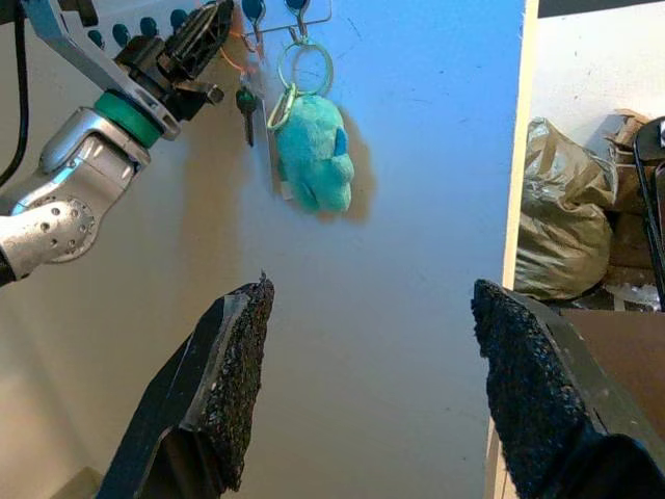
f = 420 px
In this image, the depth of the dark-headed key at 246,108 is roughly 365 mm.
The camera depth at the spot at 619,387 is 73 mm.
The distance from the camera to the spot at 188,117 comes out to 329 mm.
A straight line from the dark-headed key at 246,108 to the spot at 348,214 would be 128 mm long.
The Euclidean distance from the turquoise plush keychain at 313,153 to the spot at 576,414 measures 281 mm.
